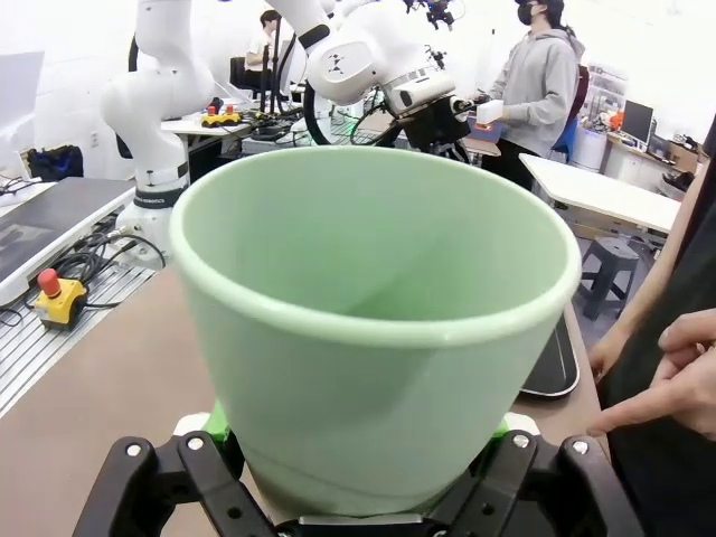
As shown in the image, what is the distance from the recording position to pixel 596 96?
3.551 metres

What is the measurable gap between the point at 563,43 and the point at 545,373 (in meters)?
1.541

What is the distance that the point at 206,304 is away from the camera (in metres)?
0.060

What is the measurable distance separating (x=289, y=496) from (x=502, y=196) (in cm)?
9.4

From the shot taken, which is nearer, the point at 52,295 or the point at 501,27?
the point at 52,295

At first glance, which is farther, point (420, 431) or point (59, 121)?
point (59, 121)

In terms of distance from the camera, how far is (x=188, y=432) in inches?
3.74

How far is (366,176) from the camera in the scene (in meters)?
0.117

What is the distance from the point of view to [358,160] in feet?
0.376

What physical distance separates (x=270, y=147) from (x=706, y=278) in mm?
1690

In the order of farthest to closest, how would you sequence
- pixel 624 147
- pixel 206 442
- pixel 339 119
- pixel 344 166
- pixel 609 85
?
pixel 609 85 > pixel 624 147 > pixel 339 119 > pixel 344 166 > pixel 206 442

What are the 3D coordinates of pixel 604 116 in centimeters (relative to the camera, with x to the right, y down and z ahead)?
(263.3, -174.3, 355.4)

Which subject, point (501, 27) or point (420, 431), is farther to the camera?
point (501, 27)

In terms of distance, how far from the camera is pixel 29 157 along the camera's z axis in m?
1.749

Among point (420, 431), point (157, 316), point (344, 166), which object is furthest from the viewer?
point (157, 316)

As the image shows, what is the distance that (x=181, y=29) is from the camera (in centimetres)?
59.9

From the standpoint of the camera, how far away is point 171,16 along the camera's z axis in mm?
558

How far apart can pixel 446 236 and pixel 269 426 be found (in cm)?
7.5

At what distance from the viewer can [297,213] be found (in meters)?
0.116

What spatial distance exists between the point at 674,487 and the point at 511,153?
1.659m

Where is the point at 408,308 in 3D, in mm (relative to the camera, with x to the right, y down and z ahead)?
(16, 10, 133)

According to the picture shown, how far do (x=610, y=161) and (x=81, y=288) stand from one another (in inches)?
161.16

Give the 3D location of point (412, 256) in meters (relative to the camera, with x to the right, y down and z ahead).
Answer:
(0.016, -0.007, 0.126)
